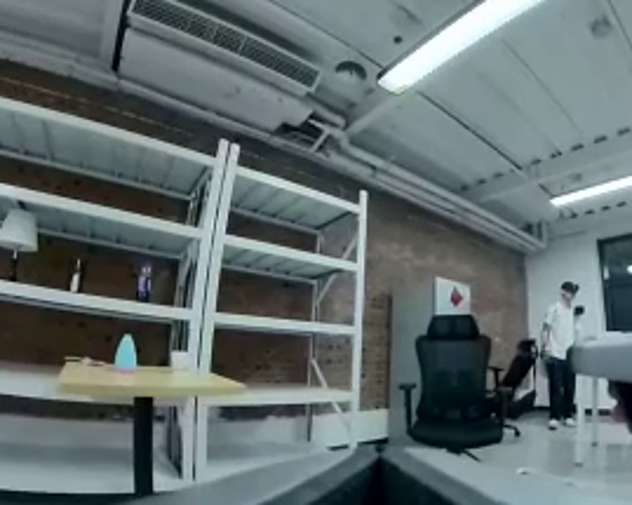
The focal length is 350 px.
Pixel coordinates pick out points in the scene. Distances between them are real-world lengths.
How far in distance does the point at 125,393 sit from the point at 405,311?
243.6 cm

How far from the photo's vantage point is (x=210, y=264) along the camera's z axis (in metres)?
1.852

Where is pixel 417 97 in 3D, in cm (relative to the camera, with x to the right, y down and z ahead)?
(78.7, -128.2, 269.6)

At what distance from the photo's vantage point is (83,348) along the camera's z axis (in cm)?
198.2

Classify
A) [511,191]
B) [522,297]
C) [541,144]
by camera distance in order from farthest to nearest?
[522,297] > [511,191] > [541,144]

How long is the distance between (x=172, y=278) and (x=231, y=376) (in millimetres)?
780

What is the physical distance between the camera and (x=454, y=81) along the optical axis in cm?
244.8

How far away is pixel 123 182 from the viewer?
225.5 centimetres

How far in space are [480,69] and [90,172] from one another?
9.008ft

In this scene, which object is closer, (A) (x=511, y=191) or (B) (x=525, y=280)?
(A) (x=511, y=191)

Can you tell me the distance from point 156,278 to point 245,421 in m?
1.141

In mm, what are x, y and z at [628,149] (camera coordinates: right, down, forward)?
(2810, -1022, 2438)

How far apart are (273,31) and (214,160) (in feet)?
3.436

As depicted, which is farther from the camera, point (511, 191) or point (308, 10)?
point (511, 191)

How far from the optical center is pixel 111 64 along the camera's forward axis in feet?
7.415

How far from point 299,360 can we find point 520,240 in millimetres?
3586

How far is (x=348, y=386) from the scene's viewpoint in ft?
9.397

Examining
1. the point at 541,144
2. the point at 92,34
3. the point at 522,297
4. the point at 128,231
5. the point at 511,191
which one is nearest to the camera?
the point at 128,231

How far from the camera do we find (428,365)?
7.106 ft

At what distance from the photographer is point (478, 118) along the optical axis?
110.44 inches

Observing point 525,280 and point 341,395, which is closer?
point 341,395

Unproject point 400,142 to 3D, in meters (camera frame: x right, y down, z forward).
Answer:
(0.801, -1.094, 3.330)

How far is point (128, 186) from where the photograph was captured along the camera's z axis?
2.301 m
